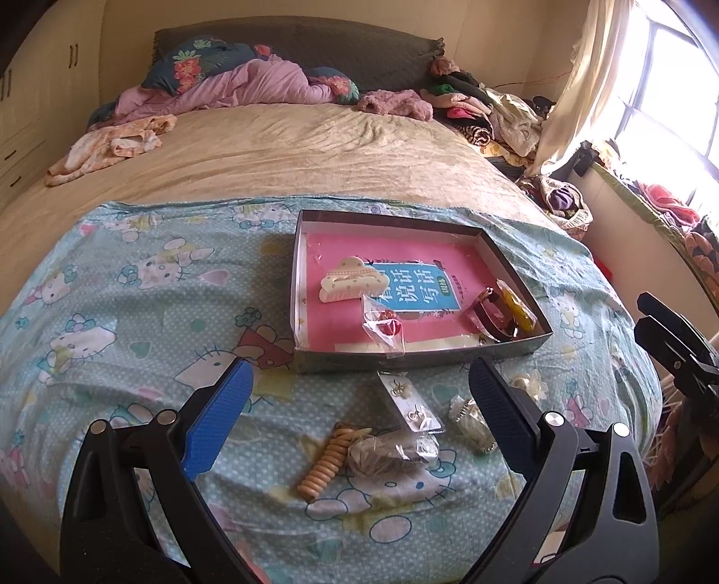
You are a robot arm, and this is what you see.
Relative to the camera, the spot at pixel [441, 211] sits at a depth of 51 centimeters.
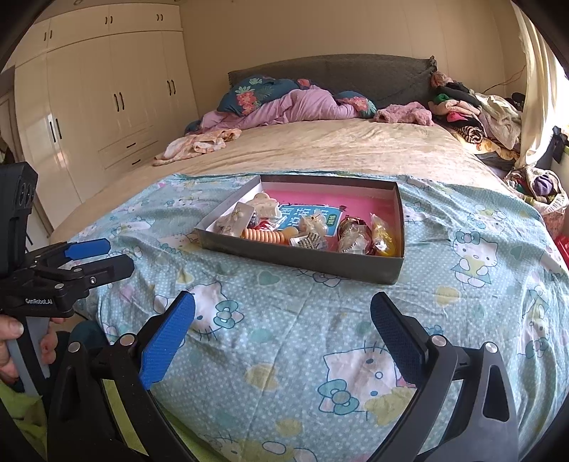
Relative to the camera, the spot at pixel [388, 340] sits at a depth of 8 centimeters.
